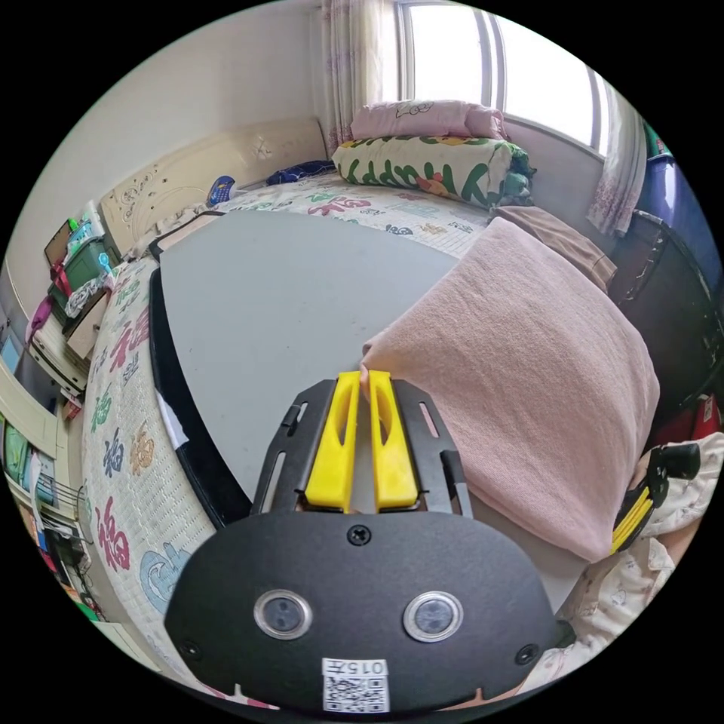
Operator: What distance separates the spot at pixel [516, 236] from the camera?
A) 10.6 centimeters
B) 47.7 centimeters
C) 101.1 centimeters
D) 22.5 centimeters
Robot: D
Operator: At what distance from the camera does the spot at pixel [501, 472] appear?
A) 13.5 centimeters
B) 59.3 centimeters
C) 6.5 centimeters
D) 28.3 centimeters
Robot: A
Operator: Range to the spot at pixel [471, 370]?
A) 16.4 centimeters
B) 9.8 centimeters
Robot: A
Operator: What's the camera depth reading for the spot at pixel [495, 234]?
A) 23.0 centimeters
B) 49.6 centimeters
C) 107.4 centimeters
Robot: A
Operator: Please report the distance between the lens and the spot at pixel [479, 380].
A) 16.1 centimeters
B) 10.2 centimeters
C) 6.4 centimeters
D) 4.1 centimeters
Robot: A
